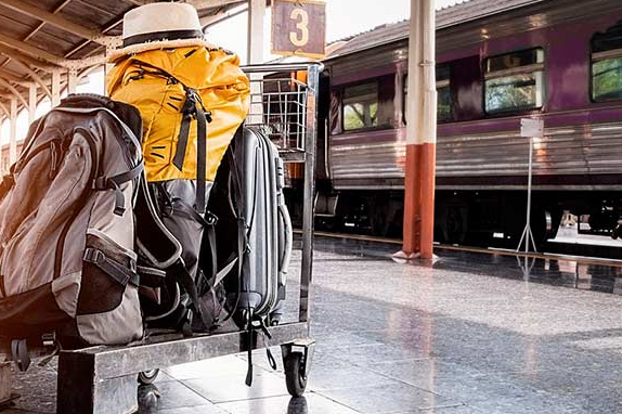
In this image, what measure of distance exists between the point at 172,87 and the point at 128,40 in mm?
394

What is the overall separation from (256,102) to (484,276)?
513 centimetres

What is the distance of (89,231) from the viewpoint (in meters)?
2.29

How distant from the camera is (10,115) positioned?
35.0 metres

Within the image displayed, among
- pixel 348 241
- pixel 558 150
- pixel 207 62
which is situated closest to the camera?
pixel 207 62

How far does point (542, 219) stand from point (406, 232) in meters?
2.27

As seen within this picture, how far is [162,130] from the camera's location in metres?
2.68

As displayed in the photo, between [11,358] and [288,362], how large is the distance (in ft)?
3.73

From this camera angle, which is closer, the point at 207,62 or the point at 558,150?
the point at 207,62

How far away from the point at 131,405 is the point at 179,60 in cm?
113

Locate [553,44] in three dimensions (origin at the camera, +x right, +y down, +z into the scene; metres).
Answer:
(3.05, -2.04, 10.08)

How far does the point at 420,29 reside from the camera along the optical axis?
1012cm

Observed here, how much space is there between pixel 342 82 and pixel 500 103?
4.50 metres

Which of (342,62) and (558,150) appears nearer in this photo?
(558,150)

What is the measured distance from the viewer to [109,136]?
2.37 m

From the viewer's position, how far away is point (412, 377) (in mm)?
3760

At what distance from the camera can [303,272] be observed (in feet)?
11.8

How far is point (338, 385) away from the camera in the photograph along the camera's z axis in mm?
3611

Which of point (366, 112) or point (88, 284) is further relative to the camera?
point (366, 112)

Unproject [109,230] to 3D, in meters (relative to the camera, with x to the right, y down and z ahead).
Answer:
(-0.57, 0.07, 2.32)

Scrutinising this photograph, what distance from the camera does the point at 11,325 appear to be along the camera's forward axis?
242 cm

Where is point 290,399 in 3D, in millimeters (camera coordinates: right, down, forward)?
(-82, 793, 3363)

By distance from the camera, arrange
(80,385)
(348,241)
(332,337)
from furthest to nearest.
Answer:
(348,241) > (332,337) > (80,385)
